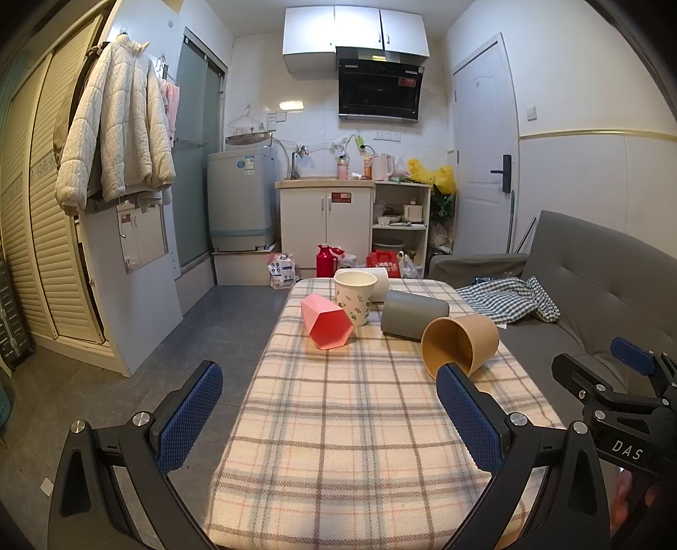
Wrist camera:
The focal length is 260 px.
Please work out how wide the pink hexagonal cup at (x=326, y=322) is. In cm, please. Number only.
6.1
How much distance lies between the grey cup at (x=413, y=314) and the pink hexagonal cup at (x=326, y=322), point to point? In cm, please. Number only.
13.2
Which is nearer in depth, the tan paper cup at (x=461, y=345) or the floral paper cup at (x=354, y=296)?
tan paper cup
